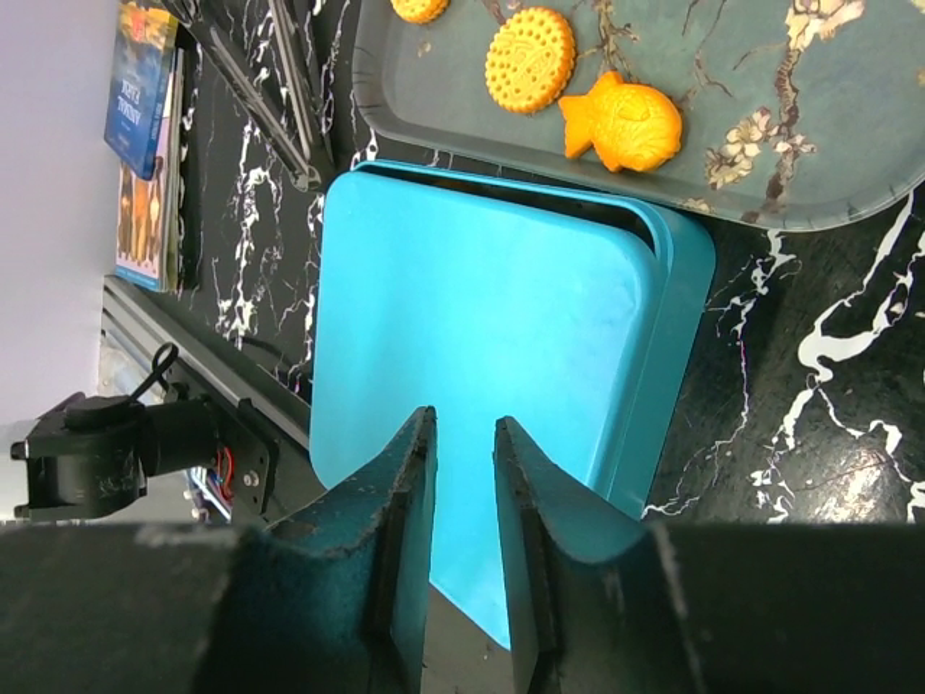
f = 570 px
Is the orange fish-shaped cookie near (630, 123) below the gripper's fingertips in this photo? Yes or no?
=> no
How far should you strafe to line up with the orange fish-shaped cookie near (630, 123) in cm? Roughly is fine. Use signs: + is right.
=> 7
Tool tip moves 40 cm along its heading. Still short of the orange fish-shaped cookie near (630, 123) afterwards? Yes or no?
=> no
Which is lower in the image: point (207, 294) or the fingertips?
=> the fingertips
